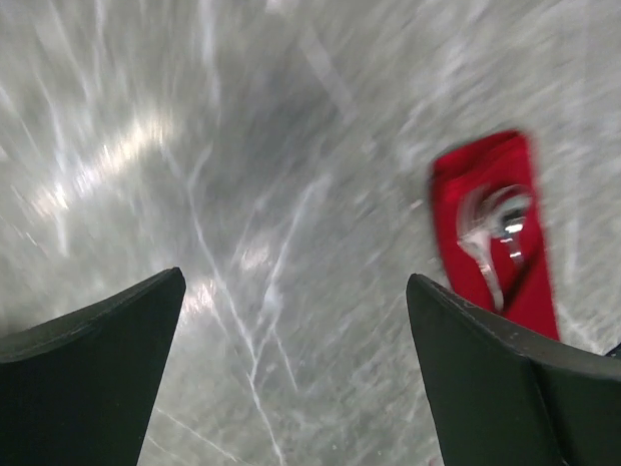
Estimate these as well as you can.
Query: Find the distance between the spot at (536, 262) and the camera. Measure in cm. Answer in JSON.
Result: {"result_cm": 30.1}
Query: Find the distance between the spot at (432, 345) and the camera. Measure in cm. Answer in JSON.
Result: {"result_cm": 12.0}
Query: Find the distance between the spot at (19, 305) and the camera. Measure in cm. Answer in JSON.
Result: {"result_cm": 23.2}
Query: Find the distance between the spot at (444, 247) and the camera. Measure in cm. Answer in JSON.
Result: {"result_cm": 28.4}
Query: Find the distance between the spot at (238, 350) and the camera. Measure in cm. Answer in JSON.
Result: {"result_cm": 27.7}
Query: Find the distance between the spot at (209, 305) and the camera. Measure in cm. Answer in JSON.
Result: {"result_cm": 26.3}
